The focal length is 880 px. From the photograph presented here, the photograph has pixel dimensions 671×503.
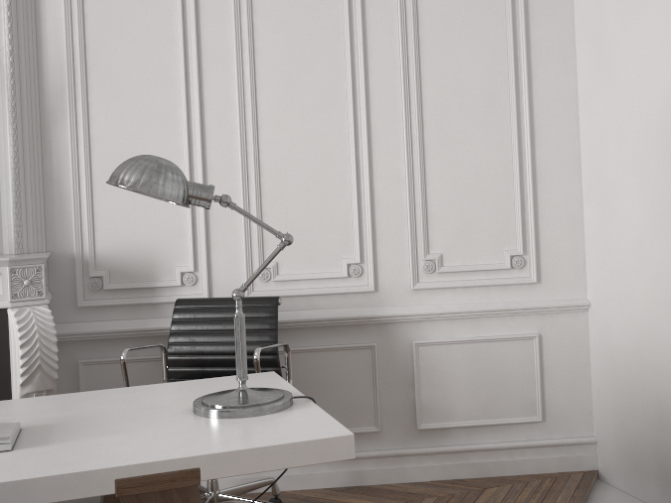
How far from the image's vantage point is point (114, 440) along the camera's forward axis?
2156 mm

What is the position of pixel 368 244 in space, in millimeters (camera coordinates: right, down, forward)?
(154, -33, 4044)

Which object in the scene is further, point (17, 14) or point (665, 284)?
point (17, 14)

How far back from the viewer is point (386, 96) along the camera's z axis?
13.2 feet

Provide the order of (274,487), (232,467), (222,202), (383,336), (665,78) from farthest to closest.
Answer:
(383,336) → (274,487) → (665,78) → (222,202) → (232,467)

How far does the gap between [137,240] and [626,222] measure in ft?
7.15

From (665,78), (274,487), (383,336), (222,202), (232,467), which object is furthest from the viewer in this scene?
(383,336)

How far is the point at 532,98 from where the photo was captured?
402 centimetres

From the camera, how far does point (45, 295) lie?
12.1ft

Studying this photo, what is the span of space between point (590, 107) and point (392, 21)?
3.25 feet

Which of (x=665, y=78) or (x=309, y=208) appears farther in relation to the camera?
(x=309, y=208)

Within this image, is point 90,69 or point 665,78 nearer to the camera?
point 665,78

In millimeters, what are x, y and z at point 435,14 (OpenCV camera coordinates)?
(462, -1100, 4002)

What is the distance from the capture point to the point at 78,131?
4.02 metres

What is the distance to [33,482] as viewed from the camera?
190cm

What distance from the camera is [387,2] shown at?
3998 millimetres

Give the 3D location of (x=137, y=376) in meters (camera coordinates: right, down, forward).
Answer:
(-0.89, 0.56, 4.07)

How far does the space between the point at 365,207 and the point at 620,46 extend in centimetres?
133

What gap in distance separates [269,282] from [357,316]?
0.44 meters

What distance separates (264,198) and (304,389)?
2.93 ft

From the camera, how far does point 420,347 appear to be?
407 cm

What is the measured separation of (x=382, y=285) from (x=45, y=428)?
2.00 metres

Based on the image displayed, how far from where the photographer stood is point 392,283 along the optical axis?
4063 millimetres
